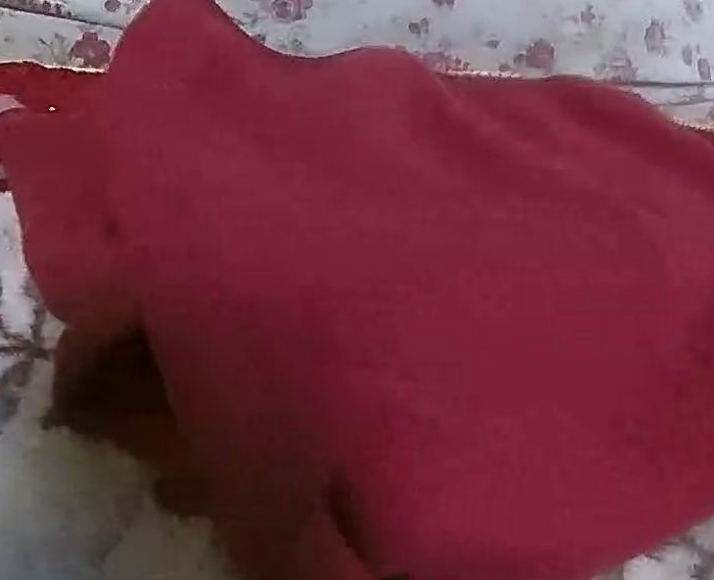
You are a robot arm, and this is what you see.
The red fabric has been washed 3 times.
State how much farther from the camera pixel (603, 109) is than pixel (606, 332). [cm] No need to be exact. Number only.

11

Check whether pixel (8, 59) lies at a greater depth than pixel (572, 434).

Yes.

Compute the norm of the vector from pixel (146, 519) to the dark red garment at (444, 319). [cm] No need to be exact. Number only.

9

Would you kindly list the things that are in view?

A dark red piece of fabric and white floral-patterned cloth are in view.

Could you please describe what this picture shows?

A piece of dark red fabric, possibly a garment, lies loosely bunched over white cloth with a floral print.

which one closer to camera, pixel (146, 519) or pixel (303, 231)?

pixel (146, 519)

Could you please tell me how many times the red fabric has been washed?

The red fabric has been washed 3 times.

